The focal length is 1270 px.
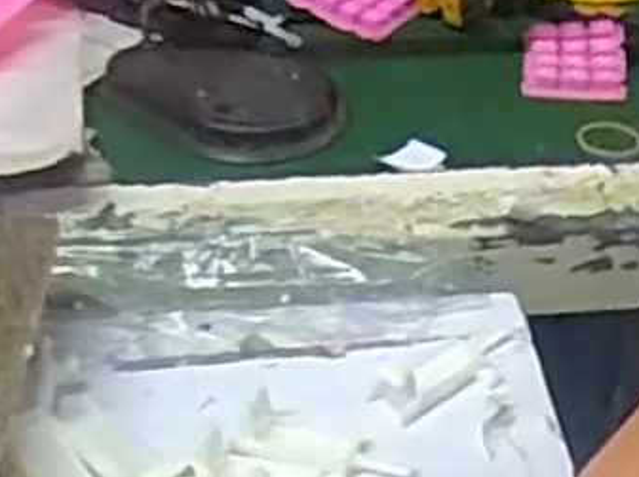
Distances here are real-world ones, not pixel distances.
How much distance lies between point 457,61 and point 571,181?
0.146 metres

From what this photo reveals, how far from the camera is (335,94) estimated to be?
59.1cm

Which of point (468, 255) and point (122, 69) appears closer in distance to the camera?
point (468, 255)

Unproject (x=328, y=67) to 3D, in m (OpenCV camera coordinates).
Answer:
(0.004, -0.083, 0.613)

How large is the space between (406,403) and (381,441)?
0.015m

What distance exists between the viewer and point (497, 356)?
45.7 cm

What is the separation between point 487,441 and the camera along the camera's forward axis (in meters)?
0.423

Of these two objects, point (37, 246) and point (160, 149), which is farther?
point (160, 149)

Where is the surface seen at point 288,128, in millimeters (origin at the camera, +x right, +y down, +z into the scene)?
(-14, -49, 562)

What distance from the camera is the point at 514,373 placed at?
44.9 centimetres

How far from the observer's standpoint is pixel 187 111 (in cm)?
57.7

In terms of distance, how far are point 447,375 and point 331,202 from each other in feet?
0.320

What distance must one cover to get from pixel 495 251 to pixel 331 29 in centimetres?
20.5

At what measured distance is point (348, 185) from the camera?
1.720 ft

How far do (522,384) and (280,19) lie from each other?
295mm

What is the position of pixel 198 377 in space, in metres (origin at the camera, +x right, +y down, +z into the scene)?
(-0.042, 0.049, 0.456)

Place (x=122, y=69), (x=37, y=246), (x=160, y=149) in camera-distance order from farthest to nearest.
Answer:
(x=122, y=69)
(x=160, y=149)
(x=37, y=246)

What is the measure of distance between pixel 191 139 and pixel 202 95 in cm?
3.1

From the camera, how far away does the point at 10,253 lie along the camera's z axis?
43.4 centimetres

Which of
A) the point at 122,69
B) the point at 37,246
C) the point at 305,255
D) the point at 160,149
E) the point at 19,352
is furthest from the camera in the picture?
the point at 122,69

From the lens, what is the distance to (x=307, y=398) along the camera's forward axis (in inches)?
17.54

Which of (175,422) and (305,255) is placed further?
(305,255)

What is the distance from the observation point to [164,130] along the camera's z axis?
56.4 centimetres
